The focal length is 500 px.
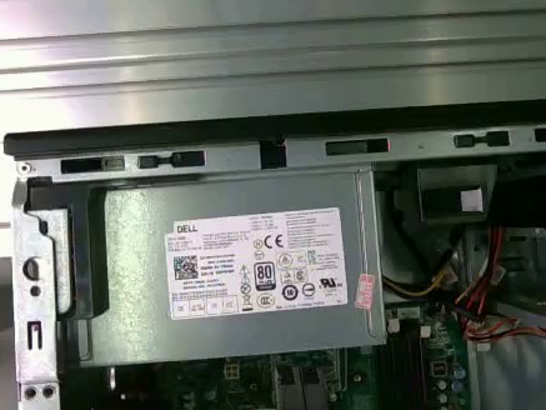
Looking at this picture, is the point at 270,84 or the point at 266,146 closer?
the point at 266,146

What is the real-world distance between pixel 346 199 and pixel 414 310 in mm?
174

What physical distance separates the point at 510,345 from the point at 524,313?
0.087 m

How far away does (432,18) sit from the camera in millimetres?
388

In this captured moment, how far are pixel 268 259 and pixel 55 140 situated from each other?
10.3 centimetres

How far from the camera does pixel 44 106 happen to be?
37.4cm

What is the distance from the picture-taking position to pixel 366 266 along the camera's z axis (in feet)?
0.716

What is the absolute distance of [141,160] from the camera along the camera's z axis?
20.6 cm

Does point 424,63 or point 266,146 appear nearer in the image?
point 266,146

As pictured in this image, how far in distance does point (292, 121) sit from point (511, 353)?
279mm

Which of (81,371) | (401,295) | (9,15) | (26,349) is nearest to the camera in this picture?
(26,349)

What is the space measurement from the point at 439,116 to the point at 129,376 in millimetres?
260

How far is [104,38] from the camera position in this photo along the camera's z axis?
0.377 meters

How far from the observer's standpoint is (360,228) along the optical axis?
0.718ft

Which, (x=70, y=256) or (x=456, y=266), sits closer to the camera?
(x=70, y=256)

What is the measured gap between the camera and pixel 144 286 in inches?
8.43

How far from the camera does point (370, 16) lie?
1.267 ft

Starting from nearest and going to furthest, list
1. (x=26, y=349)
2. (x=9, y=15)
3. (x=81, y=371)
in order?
(x=26, y=349)
(x=81, y=371)
(x=9, y=15)

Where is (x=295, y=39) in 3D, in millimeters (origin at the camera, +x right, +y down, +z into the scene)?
(18, -129, 383)

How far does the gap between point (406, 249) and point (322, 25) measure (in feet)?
0.604

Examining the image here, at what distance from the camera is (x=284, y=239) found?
21.7 centimetres

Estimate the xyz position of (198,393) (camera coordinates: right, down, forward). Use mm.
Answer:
(-53, 133, 349)

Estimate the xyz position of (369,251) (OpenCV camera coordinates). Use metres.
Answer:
(0.042, 0.021, 0.218)
